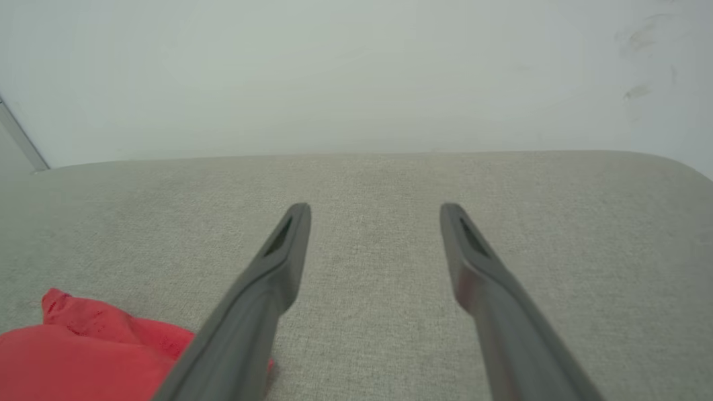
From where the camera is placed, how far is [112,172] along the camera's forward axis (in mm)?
540

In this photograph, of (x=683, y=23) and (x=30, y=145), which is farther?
(x=30, y=145)

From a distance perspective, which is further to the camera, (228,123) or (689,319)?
(228,123)

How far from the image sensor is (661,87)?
52.7 centimetres

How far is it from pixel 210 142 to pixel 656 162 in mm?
821

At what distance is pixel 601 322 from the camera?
22.2 centimetres

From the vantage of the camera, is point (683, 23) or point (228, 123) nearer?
point (683, 23)

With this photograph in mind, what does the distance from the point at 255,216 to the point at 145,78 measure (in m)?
0.555

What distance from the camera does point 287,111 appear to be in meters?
0.688

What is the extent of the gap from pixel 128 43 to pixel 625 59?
0.932 metres

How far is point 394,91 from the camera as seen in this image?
2.040 ft

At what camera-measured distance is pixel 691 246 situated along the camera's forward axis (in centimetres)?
26.8

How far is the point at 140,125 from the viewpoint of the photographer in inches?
30.85

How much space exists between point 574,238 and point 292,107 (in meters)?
0.559

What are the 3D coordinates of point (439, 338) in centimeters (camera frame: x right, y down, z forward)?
(5.7, 9.6, 22.6)

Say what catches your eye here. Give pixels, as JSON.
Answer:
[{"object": "garment", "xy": [64, 366]}]

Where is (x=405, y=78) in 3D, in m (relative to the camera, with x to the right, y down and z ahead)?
(0.092, -0.227, 0.606)

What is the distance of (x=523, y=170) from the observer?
40.0 cm
